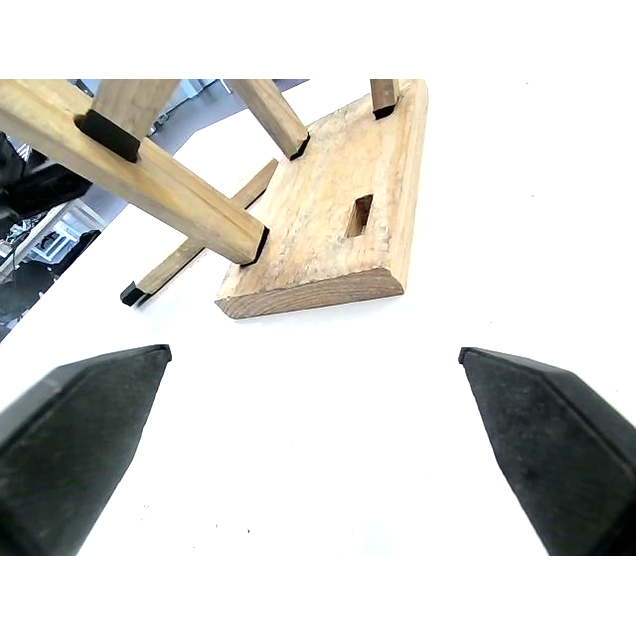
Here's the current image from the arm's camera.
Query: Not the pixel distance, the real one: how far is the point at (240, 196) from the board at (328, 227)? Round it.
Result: A string stretched from the point at (240, 196) to the board at (328, 227) would measure 18 centimetres.
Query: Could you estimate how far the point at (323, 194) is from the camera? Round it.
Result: From the viewpoint of this photo, the point at (323, 194) is 22 centimetres away.
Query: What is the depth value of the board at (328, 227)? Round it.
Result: In camera coordinates, the board at (328, 227) has a depth of 19 centimetres.
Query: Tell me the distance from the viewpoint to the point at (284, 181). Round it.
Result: Along the camera's viewing axis, the point at (284, 181) is 27 centimetres out.
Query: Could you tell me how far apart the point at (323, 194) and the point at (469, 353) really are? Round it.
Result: From the point at (323, 194) to the point at (469, 353) it is 17 centimetres.
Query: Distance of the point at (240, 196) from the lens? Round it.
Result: From where the picture was taken, the point at (240, 196) is about 33 centimetres away.
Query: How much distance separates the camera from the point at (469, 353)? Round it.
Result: Relative to the camera, the point at (469, 353) sits at a depth of 9 centimetres.
